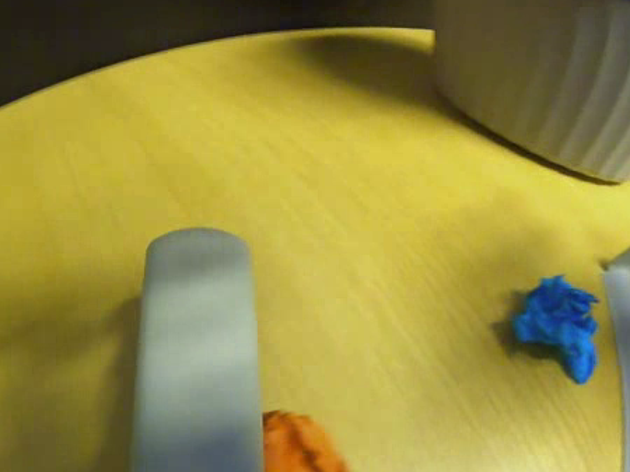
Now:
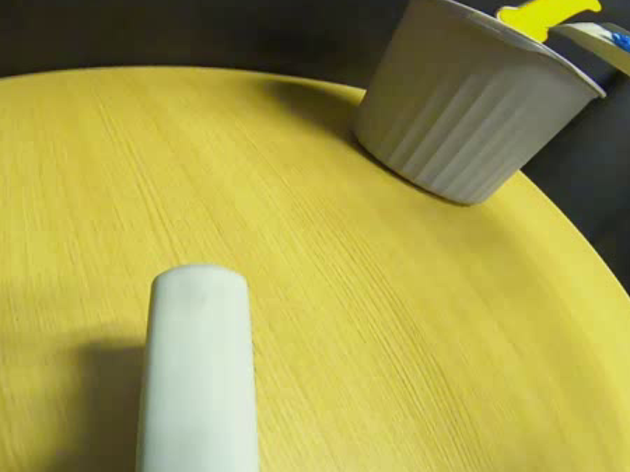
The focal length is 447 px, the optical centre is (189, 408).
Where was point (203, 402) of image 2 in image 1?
moved
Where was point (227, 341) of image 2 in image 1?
moved
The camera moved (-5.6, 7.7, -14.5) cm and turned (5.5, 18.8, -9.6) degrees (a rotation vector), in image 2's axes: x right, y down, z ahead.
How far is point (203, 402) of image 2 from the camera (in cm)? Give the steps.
Match in image 1: it moved, so can't triangulate
Depth ≈ 11.4 cm
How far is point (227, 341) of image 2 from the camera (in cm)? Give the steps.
Match in image 1: it moved, so can't triangulate
Depth ≈ 12.3 cm
